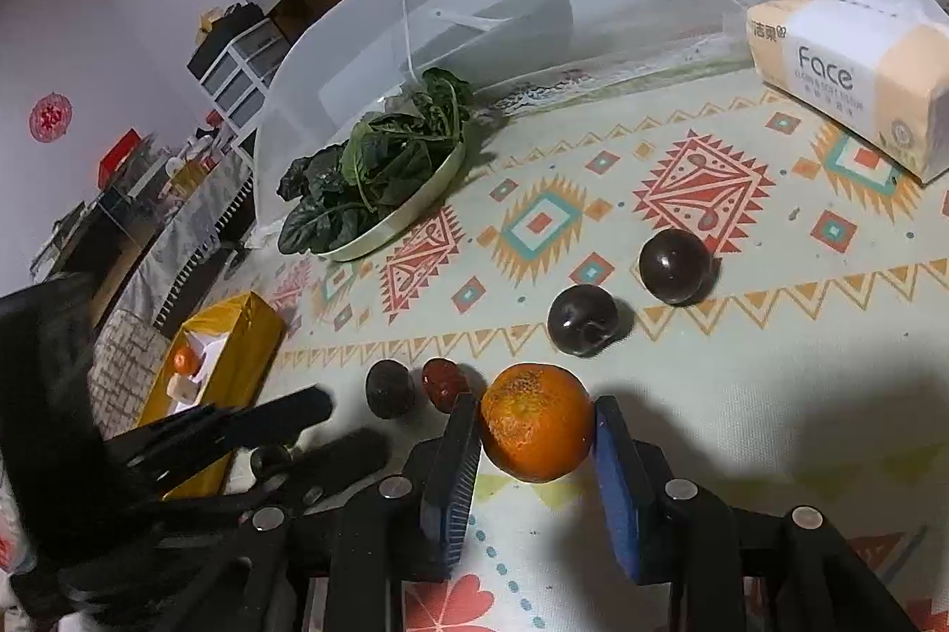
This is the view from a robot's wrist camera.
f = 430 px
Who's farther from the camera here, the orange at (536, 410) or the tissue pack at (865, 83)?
the tissue pack
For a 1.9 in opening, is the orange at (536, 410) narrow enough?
yes
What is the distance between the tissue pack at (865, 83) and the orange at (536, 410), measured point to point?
~7.7 in
